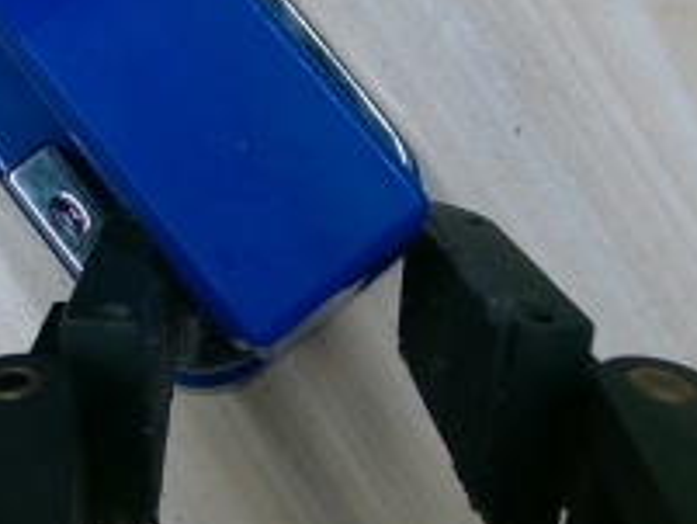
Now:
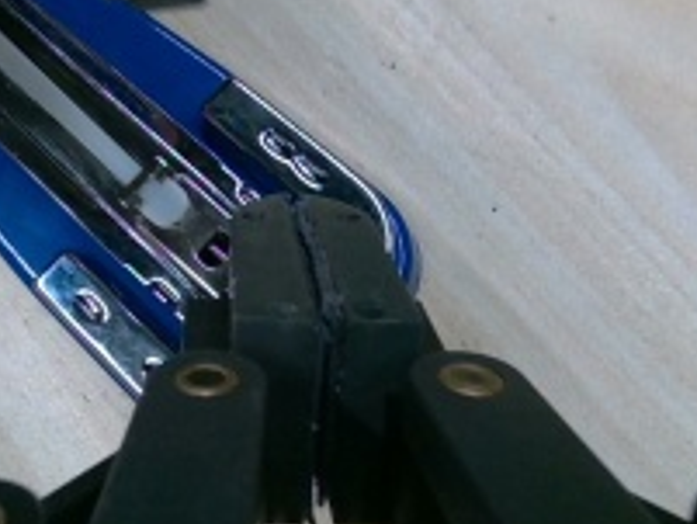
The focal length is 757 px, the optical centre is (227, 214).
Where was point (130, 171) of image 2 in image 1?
moved
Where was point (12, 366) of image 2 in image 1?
out of view
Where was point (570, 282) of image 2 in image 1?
[580, 216]
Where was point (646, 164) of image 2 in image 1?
[674, 104]
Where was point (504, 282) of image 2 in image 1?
[516, 209]
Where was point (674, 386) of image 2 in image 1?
[658, 328]
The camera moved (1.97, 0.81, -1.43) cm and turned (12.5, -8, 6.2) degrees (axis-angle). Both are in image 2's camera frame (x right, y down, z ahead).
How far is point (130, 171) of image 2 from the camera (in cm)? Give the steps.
Same point in image 1: it moved, so can't triangulate
Depth ≈ 13.1 cm
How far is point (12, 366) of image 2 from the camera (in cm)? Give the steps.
Same point in image 1: out of view, so can't triangulate
Depth ≈ 14.7 cm
